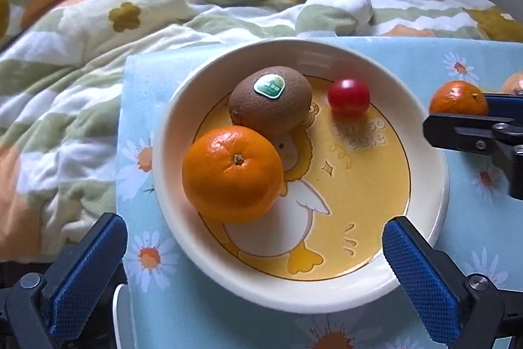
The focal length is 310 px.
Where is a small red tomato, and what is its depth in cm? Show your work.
Pixel: (347, 95)
Endpoints: (348, 79), (348, 116)
Apparent size = 116 - 79 = 37 px
Real size: about 2.8 cm
Distance = focal length * real size / apparent size = 310 * 2.8 / 37 = 23.5 cm
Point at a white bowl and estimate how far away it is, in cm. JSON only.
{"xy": [213, 82], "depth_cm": 22.3}
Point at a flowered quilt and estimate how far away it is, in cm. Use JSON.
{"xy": [34, 129], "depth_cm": 42.5}
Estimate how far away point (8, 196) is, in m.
0.359
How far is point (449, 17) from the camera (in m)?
0.614
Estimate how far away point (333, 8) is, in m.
0.500
